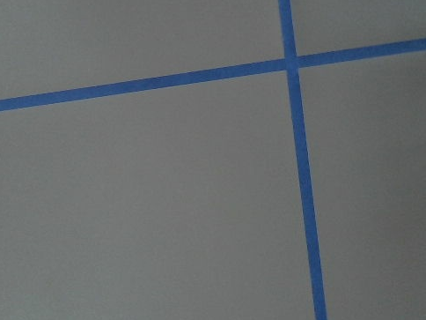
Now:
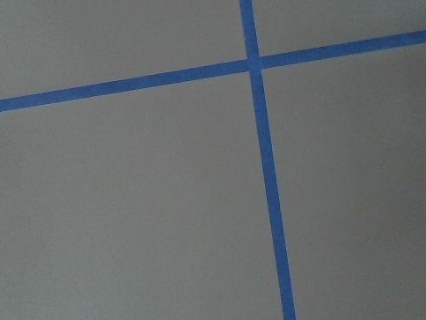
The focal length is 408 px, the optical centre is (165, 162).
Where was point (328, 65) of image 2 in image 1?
[361, 66]
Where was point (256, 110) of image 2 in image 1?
[292, 107]
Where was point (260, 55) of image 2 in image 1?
[297, 55]
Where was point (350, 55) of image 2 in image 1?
[382, 56]
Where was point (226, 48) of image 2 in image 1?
[265, 48]
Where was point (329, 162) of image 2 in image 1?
[361, 158]
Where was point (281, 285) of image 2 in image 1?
[312, 274]
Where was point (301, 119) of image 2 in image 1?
[335, 116]
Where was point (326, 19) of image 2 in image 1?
[361, 23]
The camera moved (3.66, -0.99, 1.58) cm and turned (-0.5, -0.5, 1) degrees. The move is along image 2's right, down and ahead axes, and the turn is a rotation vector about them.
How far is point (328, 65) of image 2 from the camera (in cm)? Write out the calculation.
In image 1: (361, 66)
Lens distortion: small
Without the rotation = (361, 66) rotated by (0.5, 0.5, -1) degrees = (364, 58)
Parallax in x = 364 - 328 = 36 px
Pixels from centre = 364 - 165 = 199 px
Depth = (focal length * move right - pixels from centre * move ahead) / parallax = (408 * 3.66 - 199 * 1.58) / 36 = (1493.28 - 314.42) / 36 = 1178.86 / 36 = 32.7 cm
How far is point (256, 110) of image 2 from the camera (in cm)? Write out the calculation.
In image 1: (292, 107)
Lens distortion: small
Without the rotation = (292, 107) rotated by (0.5, 0.5, -1) degrees = (295, 101)
Parallax in x = 295 - 256 = 39 px
Pixels from centre = 295 - 165 = 130 px
Depth = (focal length * move right - pixels from centre * move ahead) / parallax = (408 * 3.66 - 130 * 1.58) / 39 = (1493.28 - 205.4) / 39 = 1287.88 / 39 = 33.0 cm
